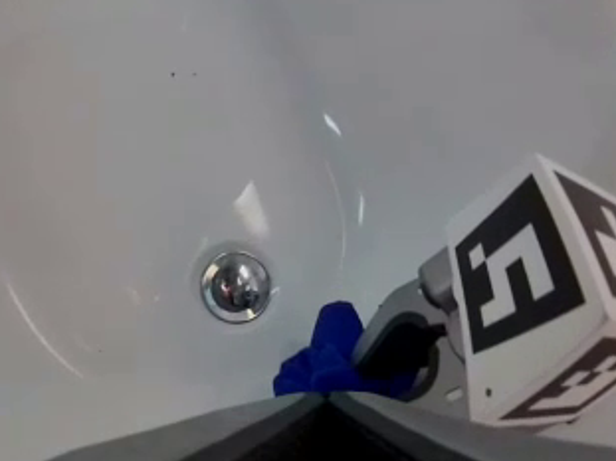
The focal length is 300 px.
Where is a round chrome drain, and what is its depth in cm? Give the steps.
Pixel: (236, 289)
Opposite edges: (236, 252), (236, 321)
Apparent size = 321 - 252 = 69 px
Real size ≈ 6.3 cm
Depth = focal length · real size / apparent size = 300 · 6.3 / 69 = 27.4 cm
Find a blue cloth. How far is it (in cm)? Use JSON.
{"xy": [319, 368], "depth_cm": 19.8}
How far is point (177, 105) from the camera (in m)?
0.242
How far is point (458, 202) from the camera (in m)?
0.268
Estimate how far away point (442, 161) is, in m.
0.269
